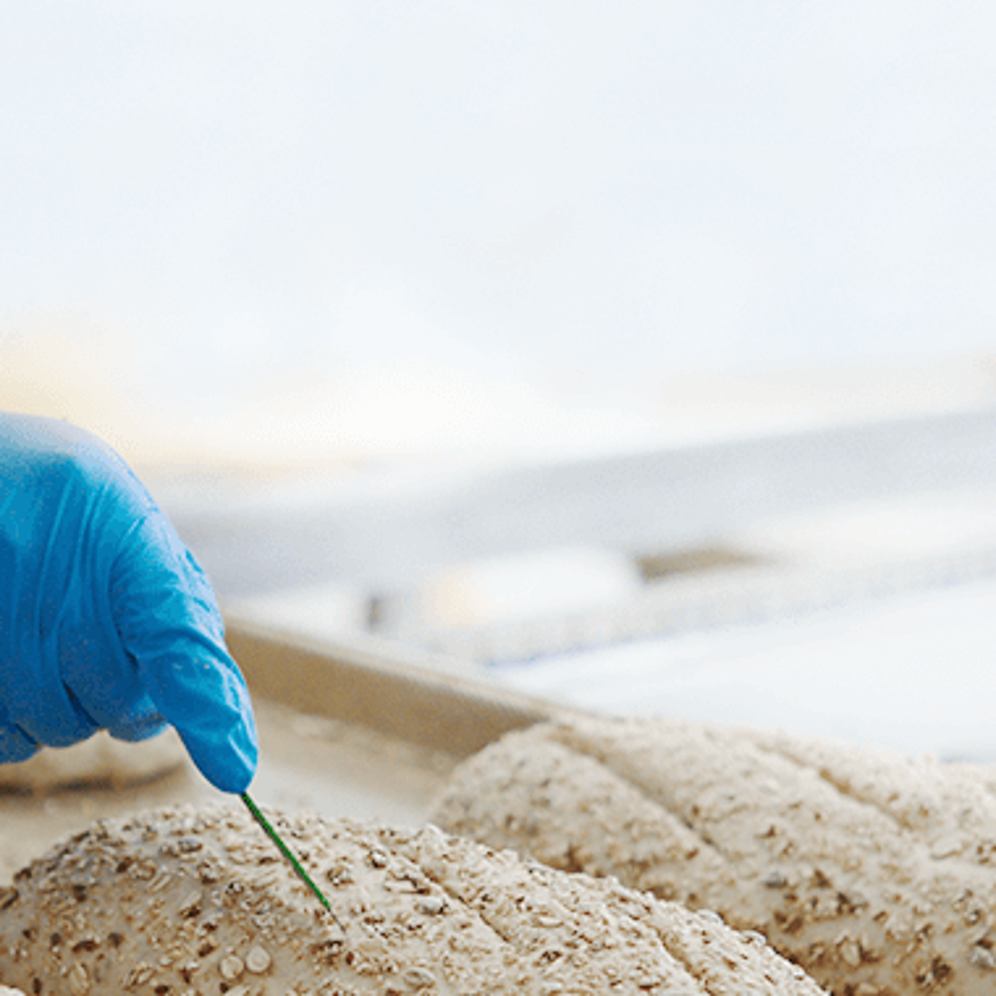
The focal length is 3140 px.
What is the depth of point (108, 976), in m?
0.863
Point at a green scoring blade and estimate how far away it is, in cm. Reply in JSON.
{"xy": [287, 853], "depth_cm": 86.0}
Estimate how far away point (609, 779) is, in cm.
100.1
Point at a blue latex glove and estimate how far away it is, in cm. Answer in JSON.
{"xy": [24, 591], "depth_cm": 83.9}
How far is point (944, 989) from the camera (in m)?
0.884
